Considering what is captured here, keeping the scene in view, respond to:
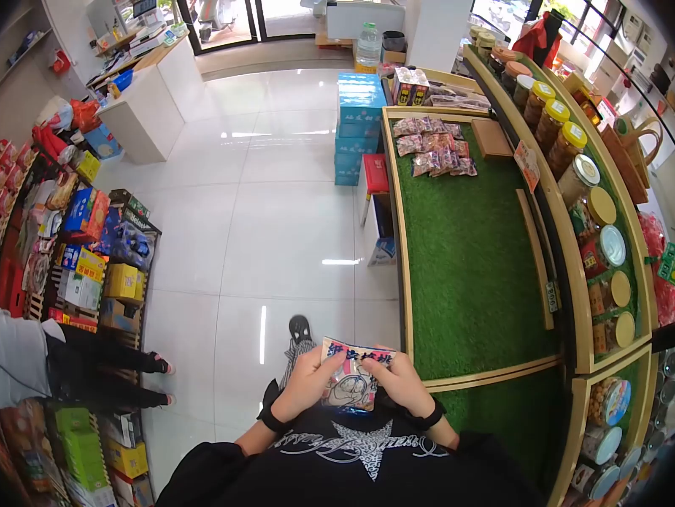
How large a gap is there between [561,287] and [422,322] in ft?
1.935

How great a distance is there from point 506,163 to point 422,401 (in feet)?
3.748

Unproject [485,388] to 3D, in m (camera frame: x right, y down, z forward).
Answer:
(0.479, 0.434, 0.650)

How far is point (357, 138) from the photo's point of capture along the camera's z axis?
133.1 cm

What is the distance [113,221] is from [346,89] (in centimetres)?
147.9

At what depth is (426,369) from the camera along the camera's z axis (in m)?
0.731

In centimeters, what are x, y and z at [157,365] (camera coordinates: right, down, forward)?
(-105.6, 67.3, 115.6)

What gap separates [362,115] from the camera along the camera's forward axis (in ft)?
3.820

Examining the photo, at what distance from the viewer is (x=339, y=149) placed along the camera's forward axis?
1.382 metres

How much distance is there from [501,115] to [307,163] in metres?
1.425

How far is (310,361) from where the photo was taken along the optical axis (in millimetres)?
329

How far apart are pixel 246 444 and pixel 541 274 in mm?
1052

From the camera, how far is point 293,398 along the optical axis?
30.6 centimetres

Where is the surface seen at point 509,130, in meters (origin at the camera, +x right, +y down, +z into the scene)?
(0.541, -0.378, 0.607)

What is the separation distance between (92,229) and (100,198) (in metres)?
0.178

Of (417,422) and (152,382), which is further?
(152,382)

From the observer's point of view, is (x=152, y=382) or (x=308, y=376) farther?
(x=152, y=382)

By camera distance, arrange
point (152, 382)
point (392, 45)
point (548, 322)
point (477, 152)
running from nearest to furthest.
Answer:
point (548, 322)
point (477, 152)
point (152, 382)
point (392, 45)

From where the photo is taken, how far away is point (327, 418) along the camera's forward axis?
32.1 cm

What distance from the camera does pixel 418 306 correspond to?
0.820m

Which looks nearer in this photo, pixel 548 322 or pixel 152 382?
pixel 548 322

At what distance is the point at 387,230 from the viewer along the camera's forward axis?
1.225 m

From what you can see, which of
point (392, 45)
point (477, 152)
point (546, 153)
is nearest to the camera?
point (546, 153)
